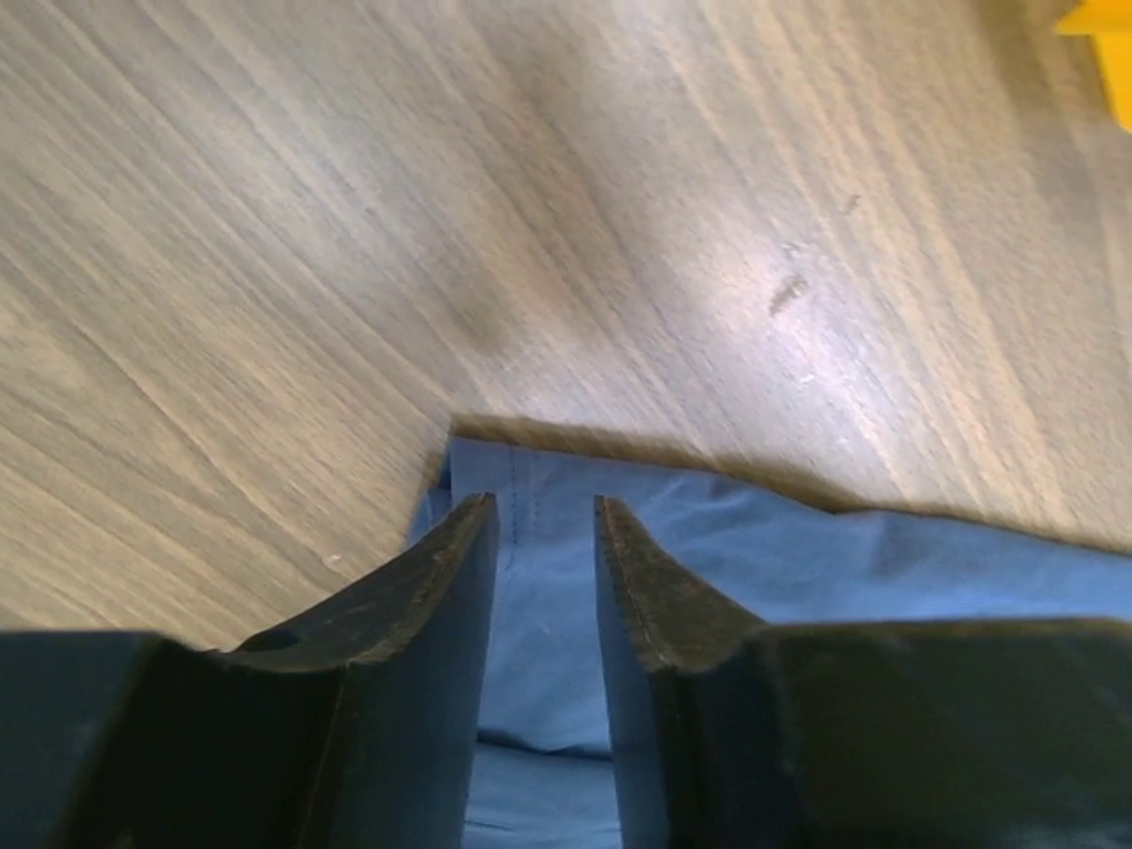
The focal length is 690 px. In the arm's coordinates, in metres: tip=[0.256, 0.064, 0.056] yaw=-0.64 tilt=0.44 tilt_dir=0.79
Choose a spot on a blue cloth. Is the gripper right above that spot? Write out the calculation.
Blue cloth: at (791, 561)
Going straight down, the gripper lands at: (538, 418)
Offset right in the image ≈ 0.077 m
Offset up in the image ≈ -0.052 m
Image right, in the arm's axes = (cos(yaw), sin(yaw)) = (cos(-0.64), sin(-0.64)) = (0.802, -0.597)
Image up, in the arm's axes = (-sin(yaw), cos(yaw)) = (0.597, 0.802)
Move = offset right × image right + offset up × image up = 0.077 × (0.802, -0.597) + (-0.052) × (0.597, 0.802) = (0.031, -0.088) m
New position = tip + move = (0.256, 0.064) + (0.031, -0.088) = (0.287, -0.024) m
Distance to move = √(0.031² + (-0.088)²) = 0.093 m
Lined up (within 0.02 m)? 0.093 ≥ 0.02, so no
